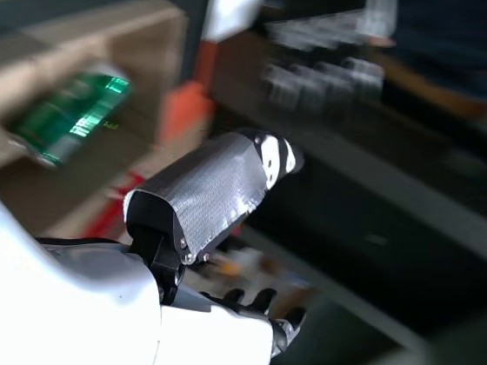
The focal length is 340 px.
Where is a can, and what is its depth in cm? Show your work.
Position in the image: (60, 124)
Edge pixels: (30, 154), (114, 68)
Span in the image = sqrt((114 - 30)**2 + (154 - 68)**2) = 120 px
True span ~ 12.5 cm
Distance = focal length * true span / span in the image = 340 * 12.5 / 120 = 35.4 cm
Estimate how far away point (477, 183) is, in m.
2.22
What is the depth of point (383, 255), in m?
2.68
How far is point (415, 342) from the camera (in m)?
3.10
